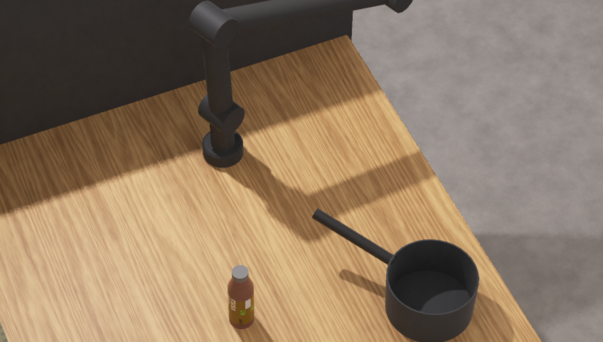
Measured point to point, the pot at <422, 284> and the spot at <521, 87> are 4.6 feet apart.
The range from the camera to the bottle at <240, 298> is 10.0 feet.
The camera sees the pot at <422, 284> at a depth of 10.5 feet.
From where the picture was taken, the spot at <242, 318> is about 10.2 feet away.
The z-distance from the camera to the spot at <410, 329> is 10.1 feet.
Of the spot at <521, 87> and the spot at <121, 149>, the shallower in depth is the spot at <121, 149>.
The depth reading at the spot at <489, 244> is 13.6 feet.
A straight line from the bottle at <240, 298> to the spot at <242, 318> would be 0.2 feet long.
